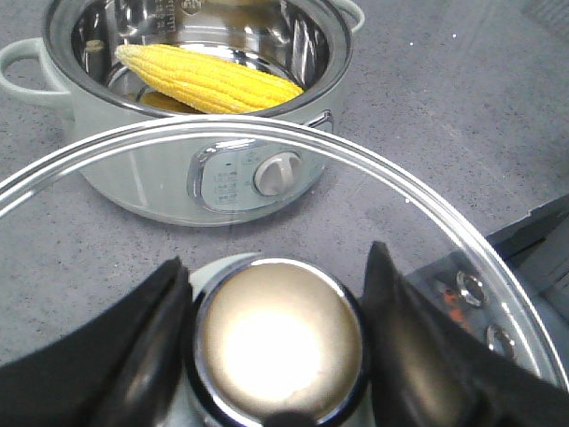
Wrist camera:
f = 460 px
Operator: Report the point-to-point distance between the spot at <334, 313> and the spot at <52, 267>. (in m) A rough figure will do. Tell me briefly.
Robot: Estimated: 0.32 m.
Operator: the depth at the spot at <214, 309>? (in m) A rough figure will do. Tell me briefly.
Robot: 0.10 m.
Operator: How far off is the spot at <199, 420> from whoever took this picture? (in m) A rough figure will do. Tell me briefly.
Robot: Looks like 0.10 m.
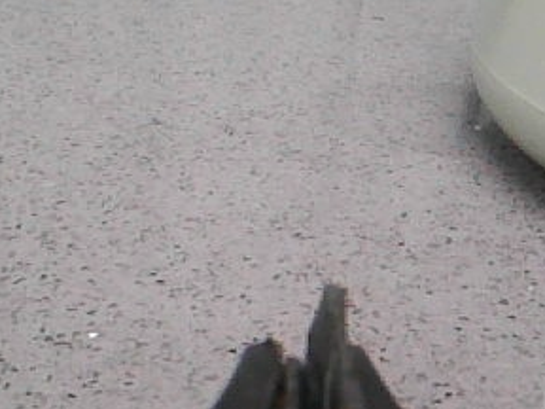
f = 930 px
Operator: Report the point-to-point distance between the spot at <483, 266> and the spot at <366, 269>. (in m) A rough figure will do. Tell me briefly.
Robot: Estimated: 0.04 m.
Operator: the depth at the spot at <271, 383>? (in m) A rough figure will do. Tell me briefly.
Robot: 0.10 m.
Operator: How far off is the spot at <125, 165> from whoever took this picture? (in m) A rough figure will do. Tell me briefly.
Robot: Looks like 0.33 m.
